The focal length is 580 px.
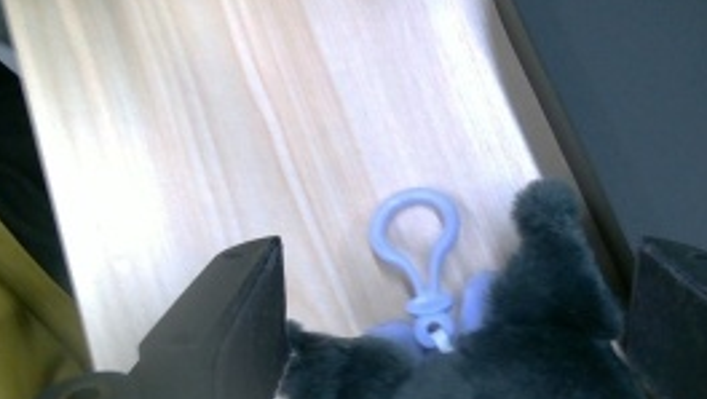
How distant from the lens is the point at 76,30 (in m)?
0.228

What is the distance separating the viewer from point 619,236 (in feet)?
0.518

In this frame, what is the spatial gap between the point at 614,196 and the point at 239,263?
123 mm

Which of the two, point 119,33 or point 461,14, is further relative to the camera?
point 119,33

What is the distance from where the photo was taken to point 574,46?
0.182m

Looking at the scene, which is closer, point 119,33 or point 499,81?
point 499,81

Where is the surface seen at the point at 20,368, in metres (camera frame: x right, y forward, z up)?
(-0.140, 0.254, -0.072)

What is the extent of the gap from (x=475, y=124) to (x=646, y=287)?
4.01 inches

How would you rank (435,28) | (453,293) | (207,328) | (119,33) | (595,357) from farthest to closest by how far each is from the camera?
(119,33)
(435,28)
(453,293)
(595,357)
(207,328)

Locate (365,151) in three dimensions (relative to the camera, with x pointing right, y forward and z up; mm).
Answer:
(4, 193, 16)

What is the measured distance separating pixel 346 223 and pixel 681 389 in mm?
121

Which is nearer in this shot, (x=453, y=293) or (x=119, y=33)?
(x=453, y=293)

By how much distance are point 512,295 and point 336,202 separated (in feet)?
0.228

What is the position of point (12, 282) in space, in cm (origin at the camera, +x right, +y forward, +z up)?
(-16.5, 29.5, -4.1)

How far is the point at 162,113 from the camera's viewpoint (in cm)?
21.3

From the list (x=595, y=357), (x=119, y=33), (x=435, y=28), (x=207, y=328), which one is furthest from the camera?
(x=119, y=33)

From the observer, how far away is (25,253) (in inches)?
11.96

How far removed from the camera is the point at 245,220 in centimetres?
19.7

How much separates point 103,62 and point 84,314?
0.090 metres

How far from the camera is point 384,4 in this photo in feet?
0.664

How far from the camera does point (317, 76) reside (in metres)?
0.202

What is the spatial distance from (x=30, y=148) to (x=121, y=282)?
0.561ft

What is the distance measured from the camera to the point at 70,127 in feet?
0.722
